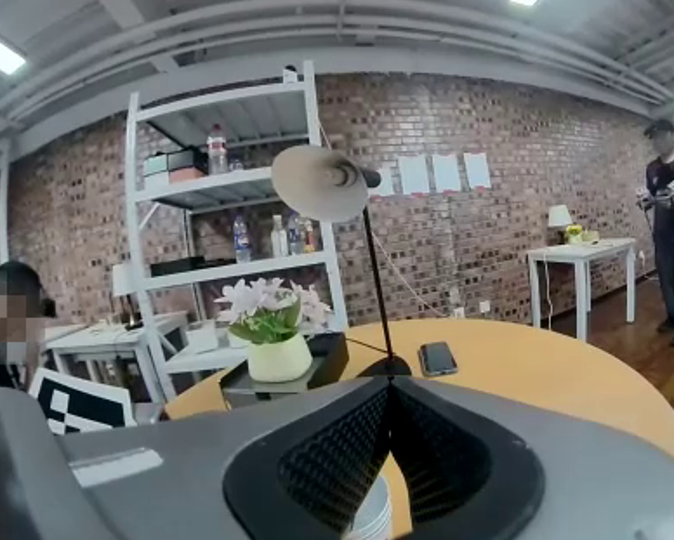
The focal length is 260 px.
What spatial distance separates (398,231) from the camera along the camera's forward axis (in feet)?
5.886

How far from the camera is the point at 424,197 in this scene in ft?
5.822

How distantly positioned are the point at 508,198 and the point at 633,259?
4.088ft

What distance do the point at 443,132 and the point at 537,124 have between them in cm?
104.1

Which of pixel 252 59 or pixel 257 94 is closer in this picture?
pixel 257 94

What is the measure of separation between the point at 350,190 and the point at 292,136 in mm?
1494

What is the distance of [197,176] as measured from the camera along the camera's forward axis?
1.189 m

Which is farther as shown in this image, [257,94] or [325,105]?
[325,105]

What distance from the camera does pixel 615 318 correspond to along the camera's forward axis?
4.880ft

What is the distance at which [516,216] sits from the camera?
1800 mm

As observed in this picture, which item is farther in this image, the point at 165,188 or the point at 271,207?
the point at 271,207

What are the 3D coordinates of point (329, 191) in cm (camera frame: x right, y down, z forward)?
(-1.6, -13.5, 44.4)

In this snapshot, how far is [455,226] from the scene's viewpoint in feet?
5.895

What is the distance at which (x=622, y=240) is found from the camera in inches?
54.78

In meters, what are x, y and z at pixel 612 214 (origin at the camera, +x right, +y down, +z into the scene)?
(2.942, -0.562, 1.827)

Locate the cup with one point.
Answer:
(367,521)

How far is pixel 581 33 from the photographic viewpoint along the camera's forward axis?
4.127ft

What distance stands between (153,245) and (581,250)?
3.096 metres
